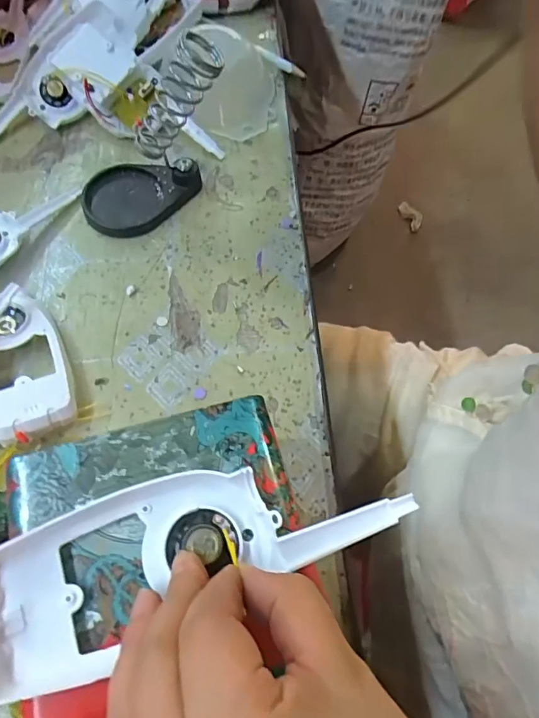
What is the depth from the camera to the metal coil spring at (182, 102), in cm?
41.2
